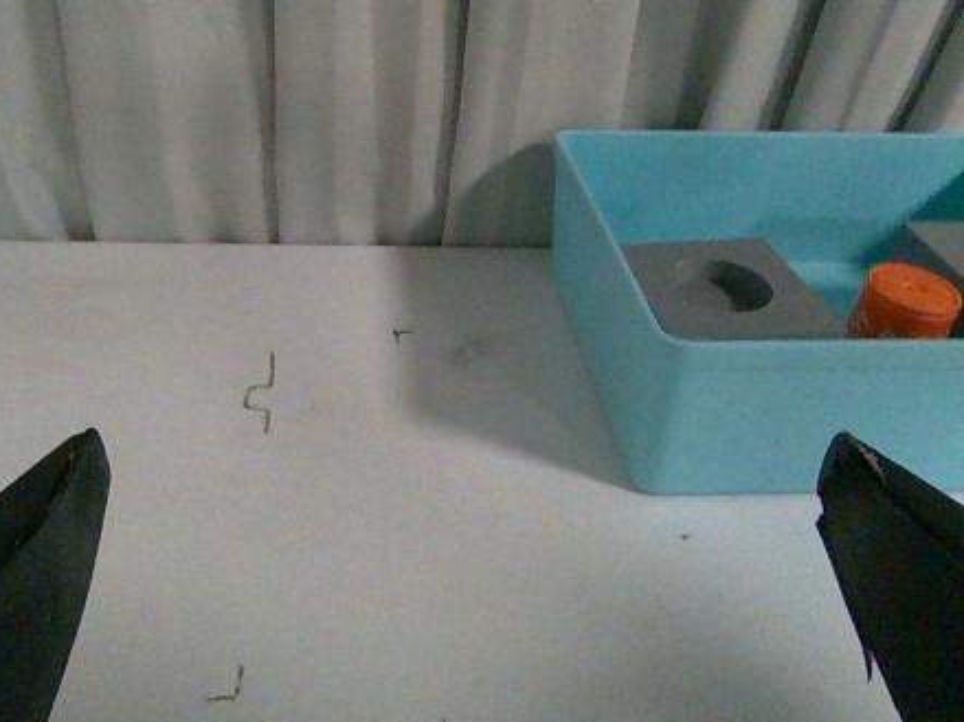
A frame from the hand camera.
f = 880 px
What's the distance to the box @ x=710, y=415 from the camera position in mm? Roughly is fine.
Answer: 407 mm
In this picture, the box @ x=710, y=415 is left of the gripper or right?
Answer: right
